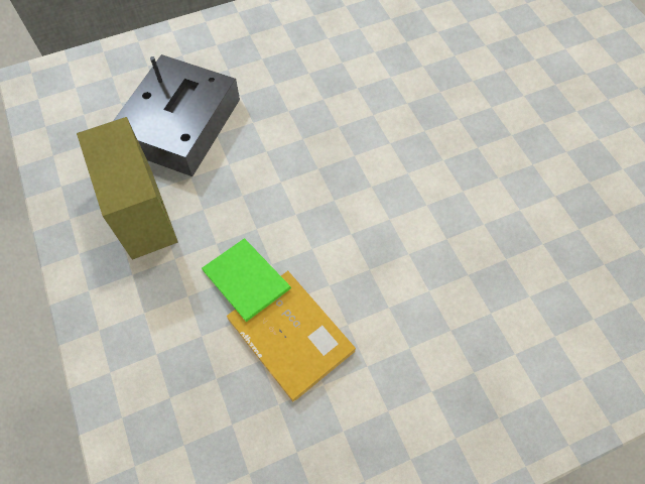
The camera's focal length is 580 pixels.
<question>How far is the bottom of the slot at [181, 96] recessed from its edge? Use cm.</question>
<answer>0.9</answer>
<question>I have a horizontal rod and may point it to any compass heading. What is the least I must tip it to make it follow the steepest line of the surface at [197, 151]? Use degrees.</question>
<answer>89</answer>
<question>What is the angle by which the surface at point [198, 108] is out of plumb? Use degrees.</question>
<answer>90</answer>
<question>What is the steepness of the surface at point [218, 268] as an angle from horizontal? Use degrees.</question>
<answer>11</answer>
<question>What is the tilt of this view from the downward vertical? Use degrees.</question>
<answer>27</answer>
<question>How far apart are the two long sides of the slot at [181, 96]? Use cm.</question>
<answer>1.7</answer>
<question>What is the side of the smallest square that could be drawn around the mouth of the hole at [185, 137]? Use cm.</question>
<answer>1.0</answer>
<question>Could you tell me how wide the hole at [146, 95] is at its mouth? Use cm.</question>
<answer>1.0</answer>
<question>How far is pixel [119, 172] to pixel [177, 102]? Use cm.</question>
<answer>14.0</answer>
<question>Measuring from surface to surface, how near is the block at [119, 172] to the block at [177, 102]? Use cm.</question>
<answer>0.8</answer>
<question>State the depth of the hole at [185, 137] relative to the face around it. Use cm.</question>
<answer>0.8</answer>
